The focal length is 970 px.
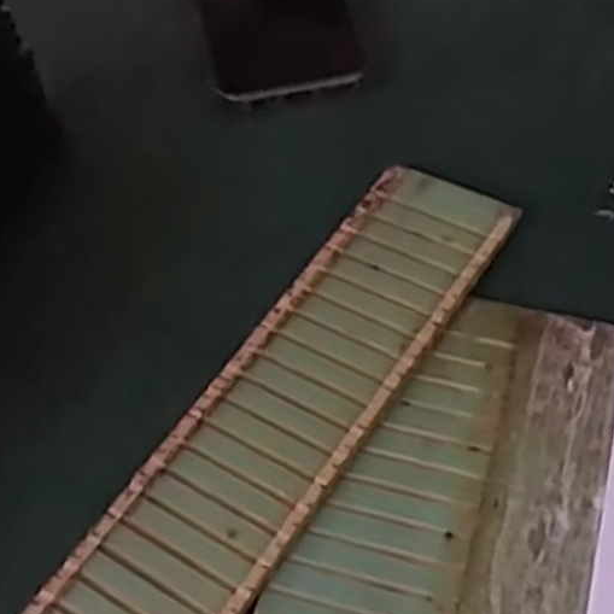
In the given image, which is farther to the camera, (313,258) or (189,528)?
(313,258)

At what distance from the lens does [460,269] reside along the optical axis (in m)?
0.398

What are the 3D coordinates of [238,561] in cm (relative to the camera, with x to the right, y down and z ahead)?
(-2.4, 8.7, 32.9)

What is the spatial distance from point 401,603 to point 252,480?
0.224 ft

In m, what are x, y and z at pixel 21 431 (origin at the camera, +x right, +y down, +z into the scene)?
(-0.111, 0.048, 0.373)

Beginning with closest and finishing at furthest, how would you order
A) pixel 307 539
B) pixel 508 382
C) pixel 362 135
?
pixel 307 539 → pixel 508 382 → pixel 362 135

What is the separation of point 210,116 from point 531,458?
0.224 meters

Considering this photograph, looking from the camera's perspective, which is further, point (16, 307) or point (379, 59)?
point (379, 59)

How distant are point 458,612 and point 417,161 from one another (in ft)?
0.687

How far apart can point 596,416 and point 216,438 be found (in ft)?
0.467

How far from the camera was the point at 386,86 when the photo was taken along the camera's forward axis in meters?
0.475

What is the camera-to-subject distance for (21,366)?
381 mm

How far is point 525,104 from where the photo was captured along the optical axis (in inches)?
18.52

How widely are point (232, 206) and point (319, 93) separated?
87 mm

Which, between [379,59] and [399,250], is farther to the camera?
[379,59]

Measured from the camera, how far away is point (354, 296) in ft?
1.307

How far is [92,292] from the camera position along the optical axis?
1.295ft

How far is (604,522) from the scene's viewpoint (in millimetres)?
335

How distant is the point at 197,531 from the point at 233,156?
185 millimetres

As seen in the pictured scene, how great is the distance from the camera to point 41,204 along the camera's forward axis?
1.346 ft

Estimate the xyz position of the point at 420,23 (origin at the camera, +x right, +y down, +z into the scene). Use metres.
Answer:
(0.059, -0.146, 0.505)

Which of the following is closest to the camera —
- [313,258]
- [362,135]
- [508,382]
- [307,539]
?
[307,539]

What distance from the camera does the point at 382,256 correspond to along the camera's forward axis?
41.0 cm
